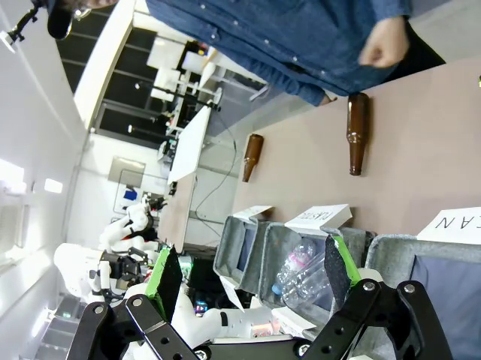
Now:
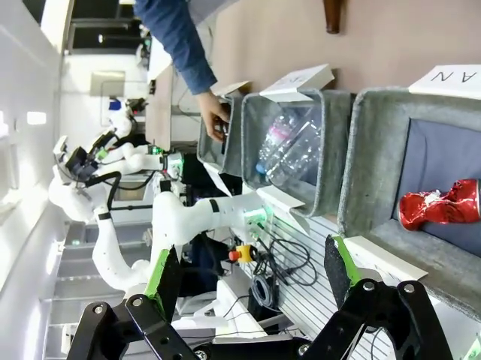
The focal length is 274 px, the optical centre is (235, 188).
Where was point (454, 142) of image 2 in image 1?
[451, 274]
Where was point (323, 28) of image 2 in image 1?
[347, 170]
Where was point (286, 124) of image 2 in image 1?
[305, 253]
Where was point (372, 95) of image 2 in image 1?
[385, 239]
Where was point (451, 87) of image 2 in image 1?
[451, 234]
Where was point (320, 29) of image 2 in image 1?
[344, 170]
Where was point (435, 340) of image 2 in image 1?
on the gripper
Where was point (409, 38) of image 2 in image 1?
[421, 184]
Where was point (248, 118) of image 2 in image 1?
[270, 243]
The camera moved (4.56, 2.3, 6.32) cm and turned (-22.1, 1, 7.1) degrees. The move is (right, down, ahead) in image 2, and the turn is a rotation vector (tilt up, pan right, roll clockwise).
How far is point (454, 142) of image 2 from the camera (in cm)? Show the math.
Match in image 1: (451, 274)
Lens distortion: too large to triangulate
Depth by eye: about 26.8 cm
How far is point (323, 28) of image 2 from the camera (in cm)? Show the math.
Match in image 1: (347, 170)
Lens distortion: too large to triangulate
Depth by eye: about 44.2 cm
